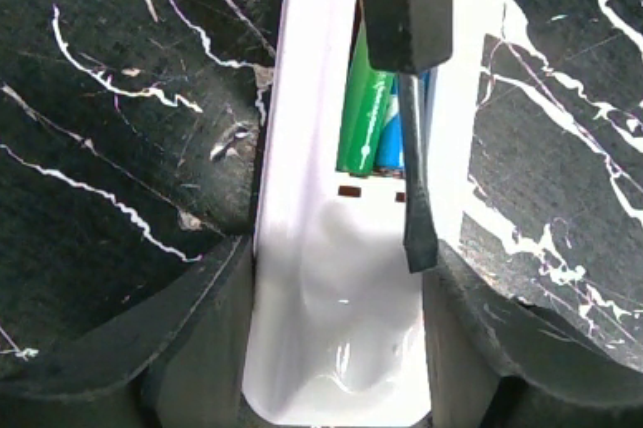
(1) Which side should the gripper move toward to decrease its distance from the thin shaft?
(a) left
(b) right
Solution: (b)
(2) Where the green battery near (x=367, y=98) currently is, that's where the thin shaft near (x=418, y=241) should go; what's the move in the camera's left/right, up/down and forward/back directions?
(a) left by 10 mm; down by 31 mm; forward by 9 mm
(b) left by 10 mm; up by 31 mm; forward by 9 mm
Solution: (b)
